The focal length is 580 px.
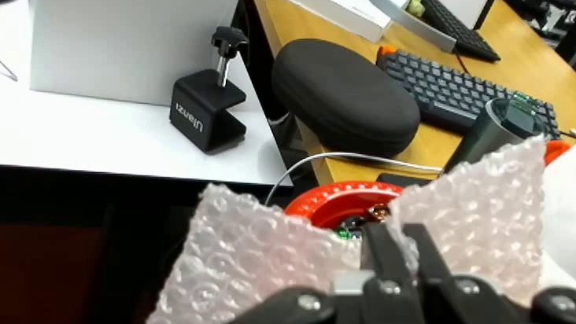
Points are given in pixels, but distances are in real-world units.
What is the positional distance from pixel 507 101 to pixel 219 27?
0.37 m

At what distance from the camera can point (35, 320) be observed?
3.875 feet

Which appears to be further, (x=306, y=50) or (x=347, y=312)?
(x=306, y=50)

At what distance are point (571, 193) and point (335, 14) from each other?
22.81 inches

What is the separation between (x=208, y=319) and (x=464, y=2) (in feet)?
3.03

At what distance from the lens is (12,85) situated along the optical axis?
2.487 feet

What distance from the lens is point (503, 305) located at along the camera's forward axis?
0.12 meters

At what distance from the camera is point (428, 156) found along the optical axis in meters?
0.80

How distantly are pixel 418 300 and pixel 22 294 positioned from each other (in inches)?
49.90

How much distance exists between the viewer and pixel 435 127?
873 millimetres

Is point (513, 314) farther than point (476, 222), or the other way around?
point (476, 222)

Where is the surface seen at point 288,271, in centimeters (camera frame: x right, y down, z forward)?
(0.0, 3.7, 19.3)

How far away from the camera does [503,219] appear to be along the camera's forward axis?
7.63 inches

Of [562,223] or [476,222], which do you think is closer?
[476,222]

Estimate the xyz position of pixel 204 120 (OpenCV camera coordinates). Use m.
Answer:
(-0.111, -0.054, 0.767)

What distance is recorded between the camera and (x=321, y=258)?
0.20 m

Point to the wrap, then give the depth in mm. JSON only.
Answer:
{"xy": [251, 246], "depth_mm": 195}

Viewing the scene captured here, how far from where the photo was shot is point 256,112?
36.36 inches
